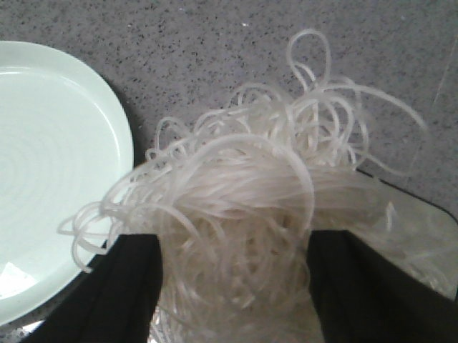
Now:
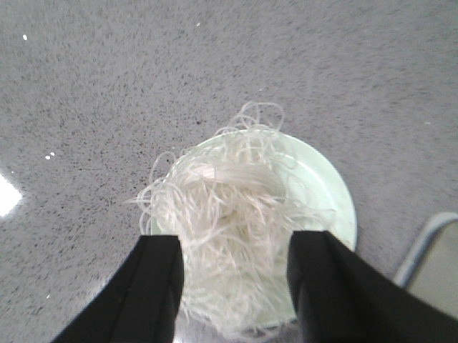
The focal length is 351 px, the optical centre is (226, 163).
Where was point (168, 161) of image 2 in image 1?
out of view
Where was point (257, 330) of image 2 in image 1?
out of view
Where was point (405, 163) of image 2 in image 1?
[215, 75]
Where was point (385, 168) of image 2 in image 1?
[189, 83]
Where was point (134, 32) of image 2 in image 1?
out of view
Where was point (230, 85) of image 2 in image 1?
out of view
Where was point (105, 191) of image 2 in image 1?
out of view
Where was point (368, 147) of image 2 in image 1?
[168, 57]
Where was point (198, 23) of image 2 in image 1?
out of view
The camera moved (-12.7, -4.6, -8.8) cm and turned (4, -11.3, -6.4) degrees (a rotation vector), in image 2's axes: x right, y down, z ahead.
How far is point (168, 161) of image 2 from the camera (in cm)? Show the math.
Match in image 1: out of view, so can't triangulate
Estimated depth ≈ 37.5 cm
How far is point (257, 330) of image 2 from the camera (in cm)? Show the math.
Match in image 1: out of view, so can't triangulate
Estimated depth ≈ 30.0 cm
